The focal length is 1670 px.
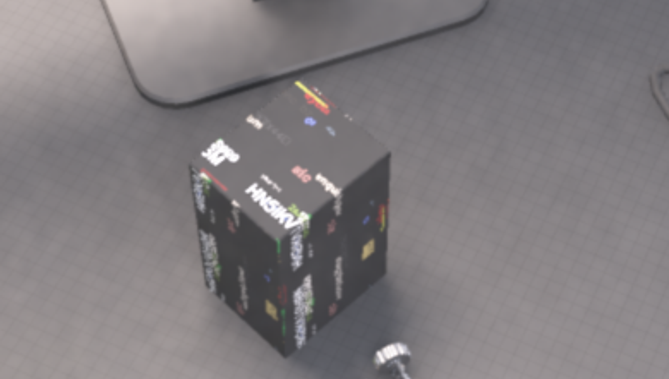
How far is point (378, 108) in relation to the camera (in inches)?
38.01

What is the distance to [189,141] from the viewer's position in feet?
3.128

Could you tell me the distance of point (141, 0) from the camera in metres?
0.998

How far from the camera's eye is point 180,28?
0.986 meters

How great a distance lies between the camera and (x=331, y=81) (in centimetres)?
97.7

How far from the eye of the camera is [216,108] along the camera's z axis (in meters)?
0.966

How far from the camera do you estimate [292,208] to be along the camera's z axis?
2.589ft

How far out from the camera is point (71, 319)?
2.918 feet
